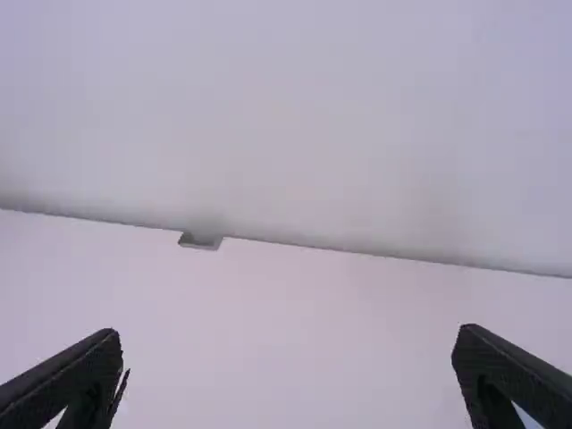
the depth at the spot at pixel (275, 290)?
46.8 centimetres
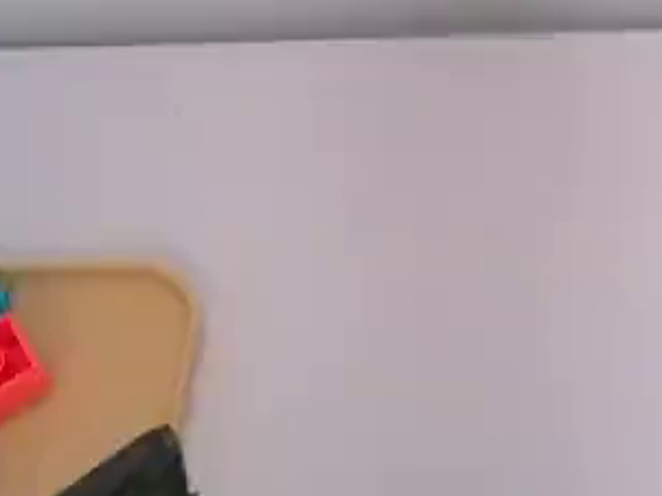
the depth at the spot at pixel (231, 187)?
44.2 centimetres
